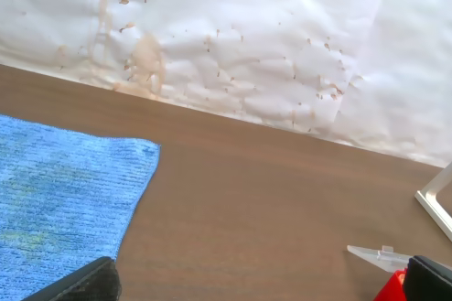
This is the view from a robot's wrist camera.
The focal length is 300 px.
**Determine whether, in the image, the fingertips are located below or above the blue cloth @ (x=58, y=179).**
The fingertips appear below the blue cloth @ (x=58, y=179) in the image.

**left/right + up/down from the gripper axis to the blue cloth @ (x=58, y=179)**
Move the gripper 23.2cm to the left and 8.5cm down.

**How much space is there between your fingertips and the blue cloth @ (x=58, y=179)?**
The fingertips are 31.7cm from the blue cloth.

